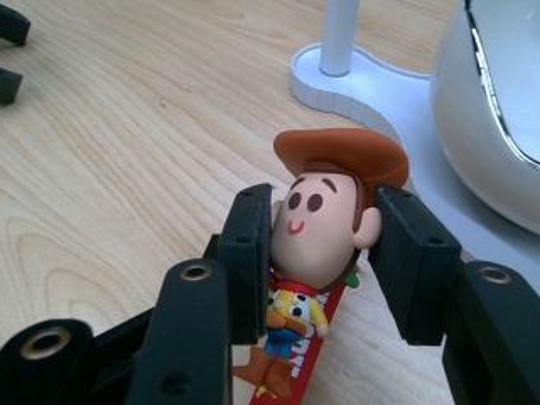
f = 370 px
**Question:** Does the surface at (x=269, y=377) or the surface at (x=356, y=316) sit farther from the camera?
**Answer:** Out of the surface at (x=269, y=377) and the surface at (x=356, y=316), the one further from the camera is the surface at (x=356, y=316).

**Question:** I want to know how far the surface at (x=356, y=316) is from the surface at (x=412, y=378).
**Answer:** Measured in 3D, the distance from the surface at (x=356, y=316) to the surface at (x=412, y=378) is 1.2 in.

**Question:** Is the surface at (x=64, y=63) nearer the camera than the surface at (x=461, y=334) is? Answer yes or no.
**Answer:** no

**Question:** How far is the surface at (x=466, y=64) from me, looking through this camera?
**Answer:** The depth at the surface at (x=466, y=64) is 4.9 in.

